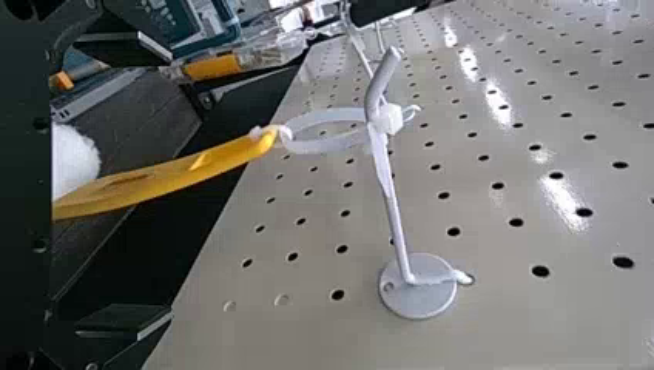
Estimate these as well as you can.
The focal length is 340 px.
measured depth of the white sleeve seen at (73, 158)	16 centimeters.
closest to lens, the yellow handle seen at (155, 178) or the surface at (611, 25)	The yellow handle seen at (155, 178).
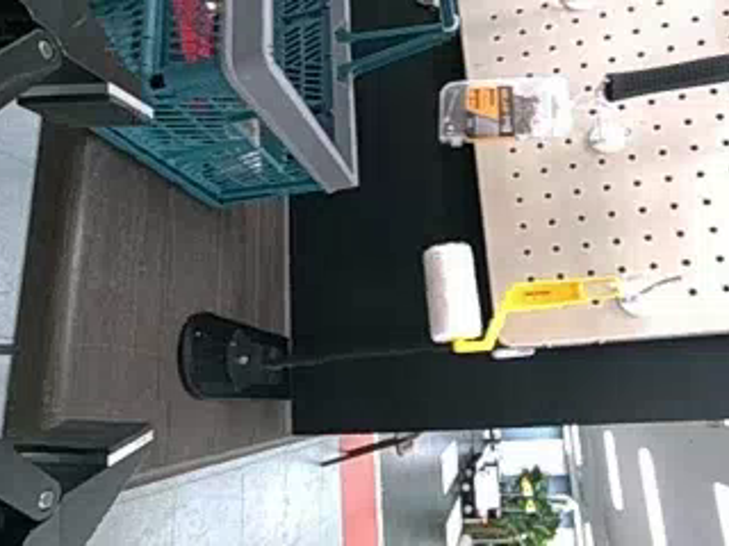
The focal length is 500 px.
measured depth of the hook seen at (643, 294)	47 centimeters.
closest to lens, the surface at (602, 483) or the roller seen at (552, 296)	The roller seen at (552, 296).
